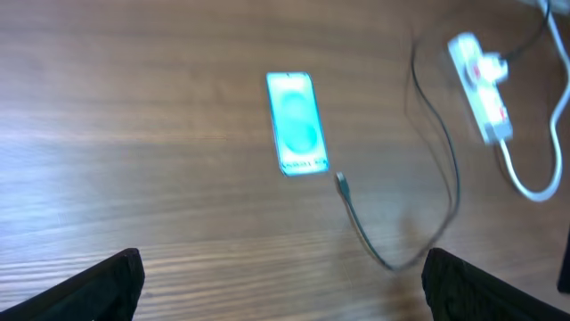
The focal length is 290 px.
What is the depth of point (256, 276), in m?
0.35
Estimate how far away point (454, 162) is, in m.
0.50
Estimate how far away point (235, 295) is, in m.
0.34
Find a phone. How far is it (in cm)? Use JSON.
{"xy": [297, 128], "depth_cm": 40.6}
